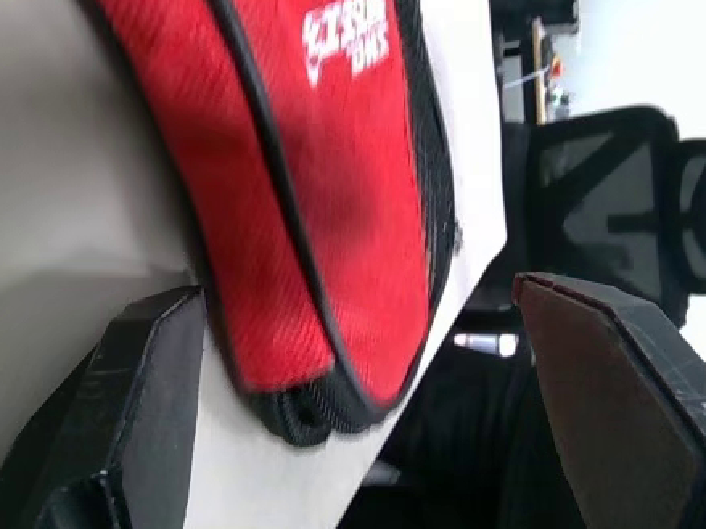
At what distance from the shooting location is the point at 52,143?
0.259 ft

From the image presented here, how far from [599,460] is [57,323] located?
2.82 inches

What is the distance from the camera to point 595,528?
8.5 centimetres

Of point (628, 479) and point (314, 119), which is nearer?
point (628, 479)

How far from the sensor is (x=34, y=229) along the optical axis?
7.7cm

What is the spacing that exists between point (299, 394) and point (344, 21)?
73 millimetres

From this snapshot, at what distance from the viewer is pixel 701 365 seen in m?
0.073

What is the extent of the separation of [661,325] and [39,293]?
77 millimetres

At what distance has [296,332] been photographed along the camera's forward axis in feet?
0.367

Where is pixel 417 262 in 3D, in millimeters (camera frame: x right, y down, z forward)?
(16, -1, 162)

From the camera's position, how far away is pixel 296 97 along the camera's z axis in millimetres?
100

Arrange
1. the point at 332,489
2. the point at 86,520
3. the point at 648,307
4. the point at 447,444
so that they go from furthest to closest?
the point at 447,444 > the point at 332,489 > the point at 648,307 > the point at 86,520

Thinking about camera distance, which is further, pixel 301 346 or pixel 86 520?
pixel 301 346

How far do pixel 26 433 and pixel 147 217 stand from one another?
41mm

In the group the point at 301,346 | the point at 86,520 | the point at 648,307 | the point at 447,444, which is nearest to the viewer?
the point at 86,520

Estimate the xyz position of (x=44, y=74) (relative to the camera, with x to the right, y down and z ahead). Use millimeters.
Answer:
(-40, -25, 77)

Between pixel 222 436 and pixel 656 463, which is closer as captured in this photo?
pixel 656 463

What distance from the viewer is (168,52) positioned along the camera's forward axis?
0.270 feet

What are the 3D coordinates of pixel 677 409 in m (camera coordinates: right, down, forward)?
(0.033, 0.015, 0.068)

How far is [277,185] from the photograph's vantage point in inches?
3.89

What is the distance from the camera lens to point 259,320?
0.358 ft

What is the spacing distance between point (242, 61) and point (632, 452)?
0.069 m
